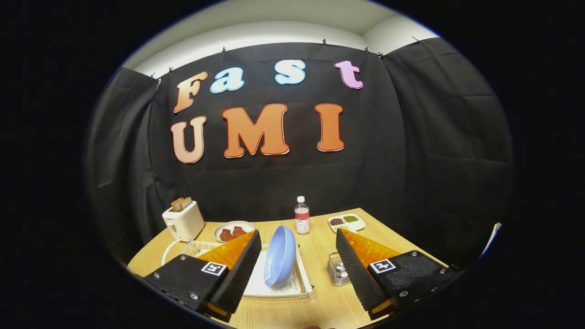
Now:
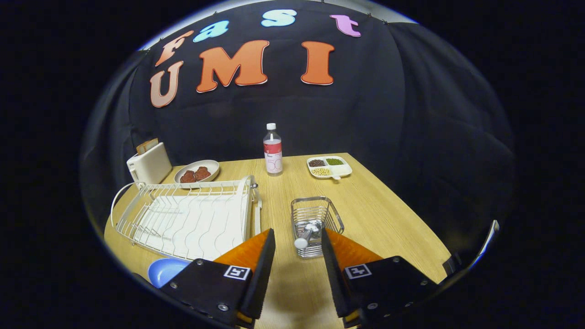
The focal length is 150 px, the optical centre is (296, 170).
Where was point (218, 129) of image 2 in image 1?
[247, 192]
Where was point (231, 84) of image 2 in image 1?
[257, 152]
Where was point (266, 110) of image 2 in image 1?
[289, 178]
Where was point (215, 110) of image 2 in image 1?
[244, 176]
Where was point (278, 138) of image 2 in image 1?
[305, 207]
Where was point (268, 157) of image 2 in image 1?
[299, 222]
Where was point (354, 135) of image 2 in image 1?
[364, 191]
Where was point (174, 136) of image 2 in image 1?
[202, 194]
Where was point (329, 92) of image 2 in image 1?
[341, 156]
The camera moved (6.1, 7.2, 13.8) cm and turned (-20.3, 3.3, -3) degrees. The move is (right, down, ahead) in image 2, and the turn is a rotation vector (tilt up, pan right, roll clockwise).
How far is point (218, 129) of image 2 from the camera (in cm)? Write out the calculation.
Match in image 1: (247, 192)
Lens distortion: too large to triangulate
Depth: about 61.9 cm
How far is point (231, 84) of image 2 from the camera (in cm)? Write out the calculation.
Match in image 1: (257, 152)
Lens distortion: too large to triangulate
Depth: about 51.3 cm
